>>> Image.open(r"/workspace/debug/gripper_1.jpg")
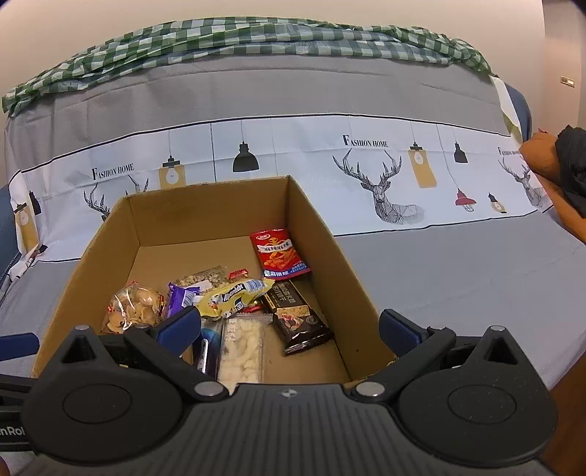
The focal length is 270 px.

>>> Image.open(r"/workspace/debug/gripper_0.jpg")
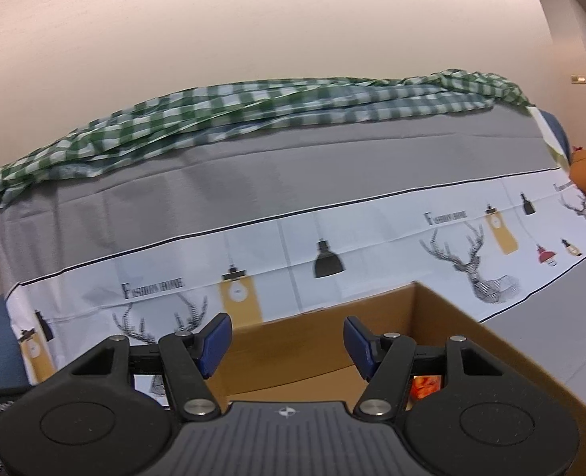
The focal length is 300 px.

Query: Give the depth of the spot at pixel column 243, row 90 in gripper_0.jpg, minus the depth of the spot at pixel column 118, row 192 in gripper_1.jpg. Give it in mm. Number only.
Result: 105
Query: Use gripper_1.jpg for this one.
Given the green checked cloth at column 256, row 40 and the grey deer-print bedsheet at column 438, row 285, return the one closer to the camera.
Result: grey deer-print bedsheet
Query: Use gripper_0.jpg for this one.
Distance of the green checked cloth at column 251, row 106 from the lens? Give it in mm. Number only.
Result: 542
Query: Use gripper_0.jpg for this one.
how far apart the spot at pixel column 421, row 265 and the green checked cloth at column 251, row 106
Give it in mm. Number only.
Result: 458
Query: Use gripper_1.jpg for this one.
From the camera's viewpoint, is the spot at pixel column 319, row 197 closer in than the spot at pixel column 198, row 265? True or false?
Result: false
